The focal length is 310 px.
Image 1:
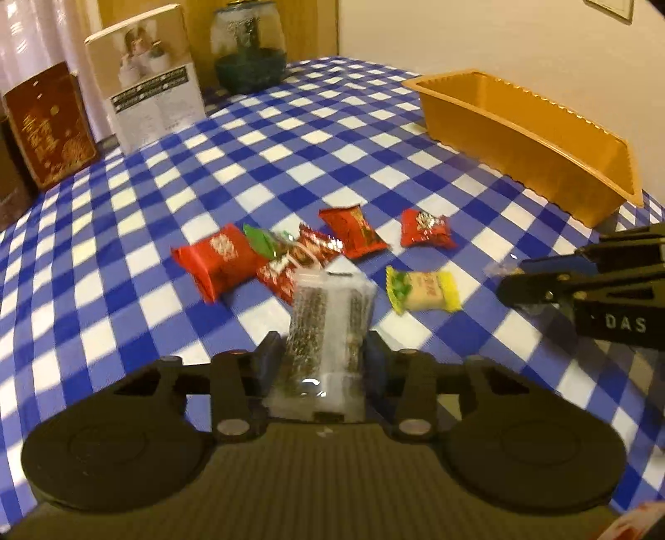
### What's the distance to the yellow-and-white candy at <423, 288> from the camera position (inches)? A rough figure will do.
about 7 in

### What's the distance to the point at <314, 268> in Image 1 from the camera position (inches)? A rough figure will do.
about 8 in

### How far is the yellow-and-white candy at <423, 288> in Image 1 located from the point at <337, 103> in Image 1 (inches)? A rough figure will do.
about 13 in

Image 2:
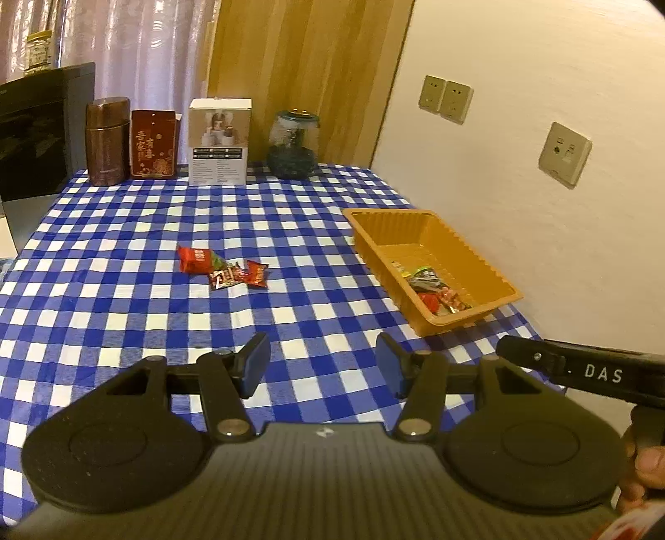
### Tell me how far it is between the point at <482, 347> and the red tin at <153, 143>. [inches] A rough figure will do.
about 30 in

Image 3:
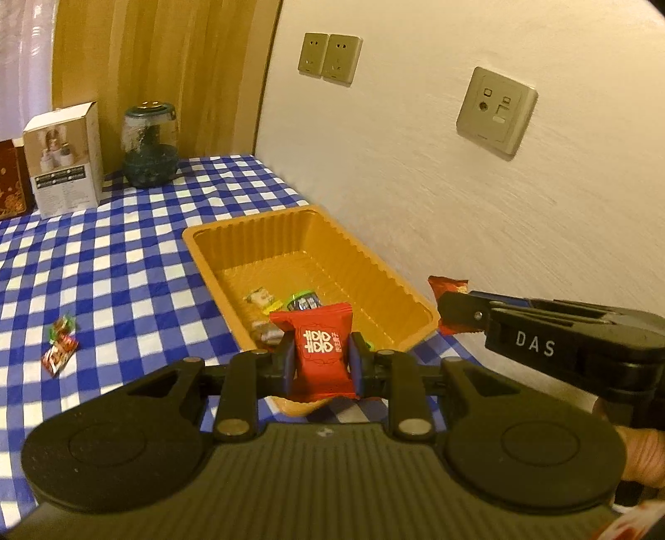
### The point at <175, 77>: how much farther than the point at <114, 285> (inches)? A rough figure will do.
about 7 in

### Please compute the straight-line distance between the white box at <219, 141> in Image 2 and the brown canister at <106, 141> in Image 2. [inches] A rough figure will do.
about 11 in

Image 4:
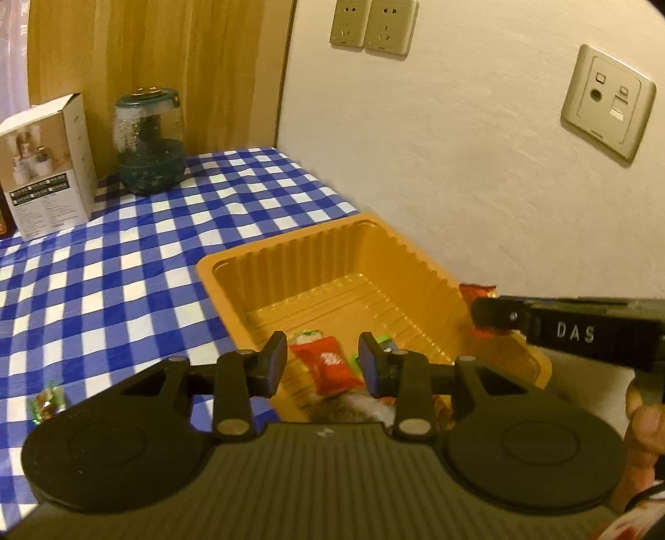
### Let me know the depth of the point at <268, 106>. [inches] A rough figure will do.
about 23 in

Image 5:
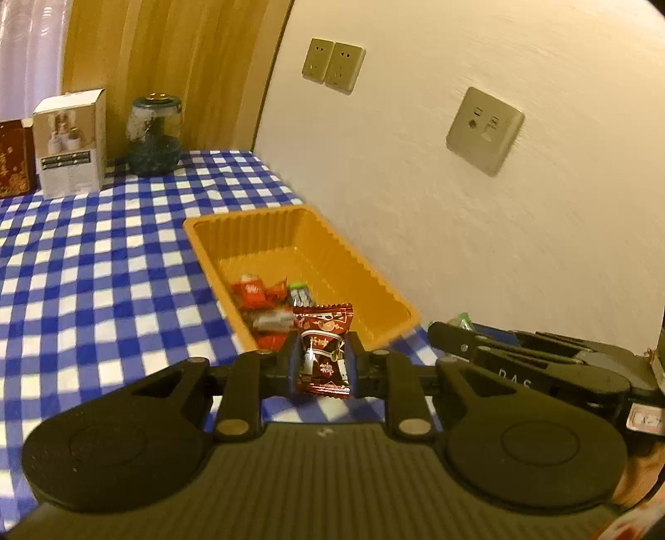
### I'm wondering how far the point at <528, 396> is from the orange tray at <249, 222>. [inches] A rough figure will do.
about 17 in

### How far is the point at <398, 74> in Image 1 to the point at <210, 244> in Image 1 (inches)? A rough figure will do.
about 21 in

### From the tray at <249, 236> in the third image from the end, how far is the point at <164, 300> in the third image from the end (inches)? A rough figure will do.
about 6 in

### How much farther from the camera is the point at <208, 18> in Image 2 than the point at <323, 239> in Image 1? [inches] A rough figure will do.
34 in

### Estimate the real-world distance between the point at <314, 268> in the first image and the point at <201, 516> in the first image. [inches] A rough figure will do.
about 7 in

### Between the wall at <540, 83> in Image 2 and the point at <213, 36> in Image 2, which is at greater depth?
the point at <213, 36> in Image 2

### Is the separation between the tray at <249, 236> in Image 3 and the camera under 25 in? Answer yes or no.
yes

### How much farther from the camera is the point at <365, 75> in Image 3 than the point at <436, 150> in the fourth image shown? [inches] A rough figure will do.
3 in

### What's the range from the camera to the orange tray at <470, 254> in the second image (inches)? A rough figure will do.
about 20 in

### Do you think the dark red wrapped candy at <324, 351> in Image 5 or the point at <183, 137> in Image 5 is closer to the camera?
the dark red wrapped candy at <324, 351> in Image 5

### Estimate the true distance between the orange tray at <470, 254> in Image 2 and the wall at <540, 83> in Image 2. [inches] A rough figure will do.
about 14 in

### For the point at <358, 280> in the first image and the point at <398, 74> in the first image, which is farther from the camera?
the point at <398, 74> in the first image

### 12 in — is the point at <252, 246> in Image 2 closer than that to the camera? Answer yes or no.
no

